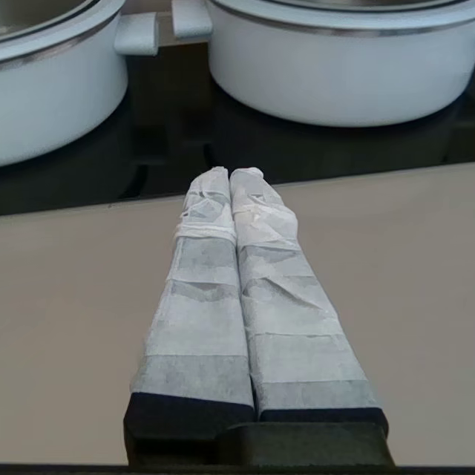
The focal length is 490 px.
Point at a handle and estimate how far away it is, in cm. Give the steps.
Pixel: (192, 24)
Opposite edges: (172, 19), (209, 17)
Apparent span = sqrt((209 - 172)^2 + (19 - 17)^2) = 37 px
Physical span ≈ 4.3 cm
Depth = focal length * physical span / apparent span = 490 * 4.3 / 37 = 56.9 cm
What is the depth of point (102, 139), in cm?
54.1
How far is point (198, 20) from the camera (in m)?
0.554
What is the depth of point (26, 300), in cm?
37.5
